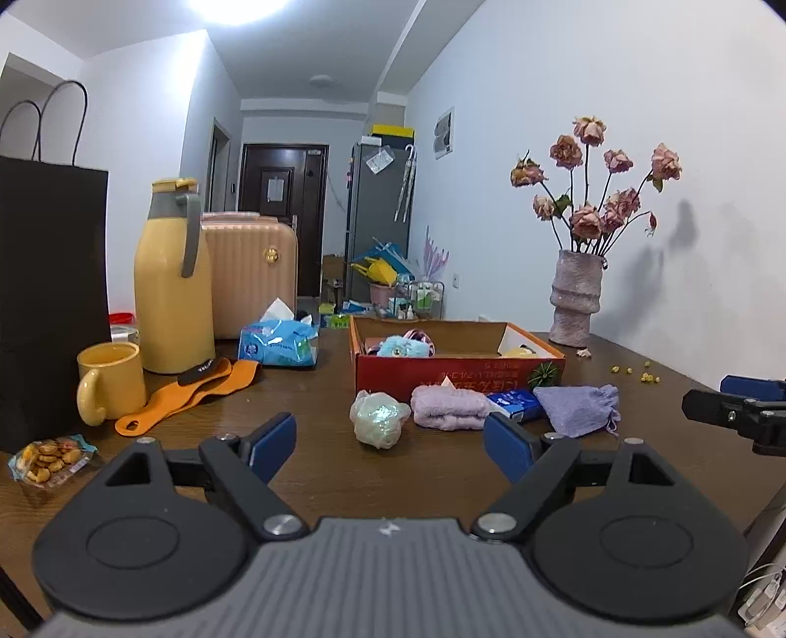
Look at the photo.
Operator: An arm moving in from the image's left side grabs the first object it reaches horizontally. Which is it, the yellow mug or the blue tissue pack?
Robot: the yellow mug
Operator: If the image were mirrored left to right before planning, on which side, right or left, would the yellow jug appear?
Robot: right
Operator: If I push the purple pouch from its left side, will it move toward the centre or away from the centre of the photo?
Robot: away from the centre
Operator: To bring the yellow jug toward the purple pouch, should the gripper drag it rightward in the image?
Robot: yes
Operator: Should the camera swing left or right to bring the blue tissue pack toward the centre of the view?
Robot: right
Operator: If the image were flipped top-to-bottom, would the yellow mug lie to the right or left of the pale wrapped ball?
Robot: left
